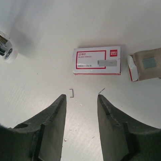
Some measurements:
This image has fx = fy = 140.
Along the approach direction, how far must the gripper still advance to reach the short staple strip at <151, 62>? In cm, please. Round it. 6 centimetres
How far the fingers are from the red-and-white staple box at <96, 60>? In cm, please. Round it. 7 centimetres
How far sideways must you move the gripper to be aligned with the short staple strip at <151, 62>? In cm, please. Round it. right by 9 centimetres
